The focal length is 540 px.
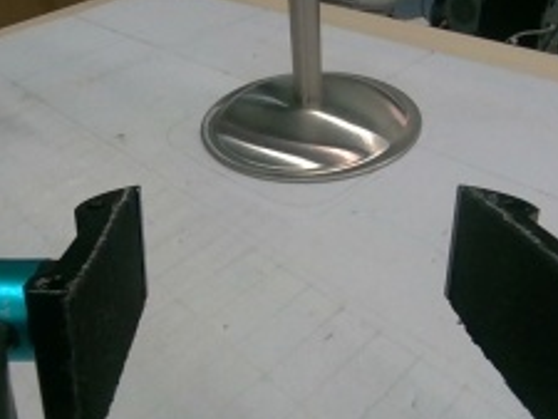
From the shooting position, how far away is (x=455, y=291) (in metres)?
0.111

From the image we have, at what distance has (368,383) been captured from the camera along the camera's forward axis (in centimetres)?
20.9

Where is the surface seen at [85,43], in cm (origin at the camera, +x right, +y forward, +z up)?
(-19.8, 53.5, 17.0)

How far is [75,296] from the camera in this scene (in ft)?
0.223

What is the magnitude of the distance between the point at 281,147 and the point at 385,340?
154 millimetres

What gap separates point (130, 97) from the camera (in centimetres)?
42.5

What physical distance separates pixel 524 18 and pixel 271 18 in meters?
1.472

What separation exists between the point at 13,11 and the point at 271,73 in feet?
5.649

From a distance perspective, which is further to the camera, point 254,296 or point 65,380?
point 254,296

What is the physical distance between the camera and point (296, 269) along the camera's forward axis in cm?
26.0

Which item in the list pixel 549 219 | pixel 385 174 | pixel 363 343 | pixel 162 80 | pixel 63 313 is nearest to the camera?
pixel 63 313

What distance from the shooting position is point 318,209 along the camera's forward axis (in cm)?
29.5

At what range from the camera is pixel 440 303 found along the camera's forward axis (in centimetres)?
23.8

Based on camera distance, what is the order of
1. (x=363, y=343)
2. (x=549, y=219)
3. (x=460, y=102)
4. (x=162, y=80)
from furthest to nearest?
(x=162, y=80) > (x=460, y=102) > (x=549, y=219) > (x=363, y=343)

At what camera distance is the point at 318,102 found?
365 mm

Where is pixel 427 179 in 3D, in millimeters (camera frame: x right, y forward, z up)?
(83, 311, 17)

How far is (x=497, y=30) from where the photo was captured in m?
1.675

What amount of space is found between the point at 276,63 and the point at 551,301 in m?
0.408

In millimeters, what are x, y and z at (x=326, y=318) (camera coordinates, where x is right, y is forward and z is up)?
(20, 235, -47)

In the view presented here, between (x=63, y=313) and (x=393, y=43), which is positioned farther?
(x=393, y=43)

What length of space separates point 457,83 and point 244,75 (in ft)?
0.541

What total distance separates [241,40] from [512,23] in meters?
1.472

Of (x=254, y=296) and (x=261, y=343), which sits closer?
(x=261, y=343)
